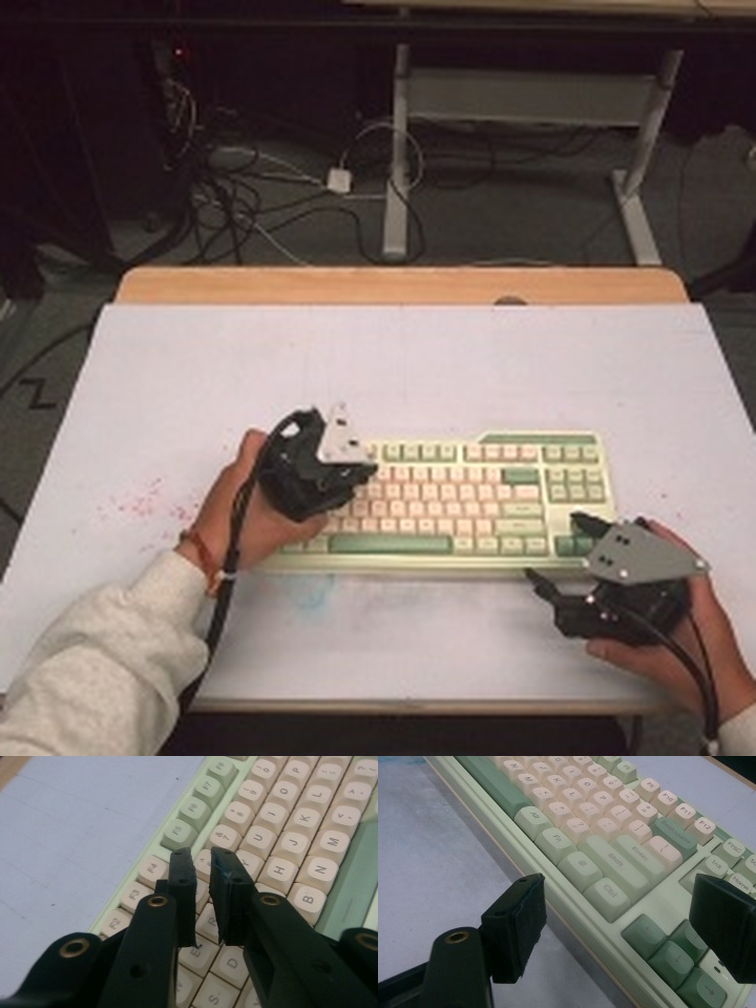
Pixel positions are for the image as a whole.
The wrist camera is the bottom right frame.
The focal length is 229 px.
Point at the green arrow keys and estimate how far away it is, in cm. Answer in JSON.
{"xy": [664, 953], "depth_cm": 11.2}
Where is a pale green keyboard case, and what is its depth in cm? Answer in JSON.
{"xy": [651, 900], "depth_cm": 13.6}
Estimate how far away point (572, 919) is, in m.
0.126
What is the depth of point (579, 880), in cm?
12.9
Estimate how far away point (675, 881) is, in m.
0.149
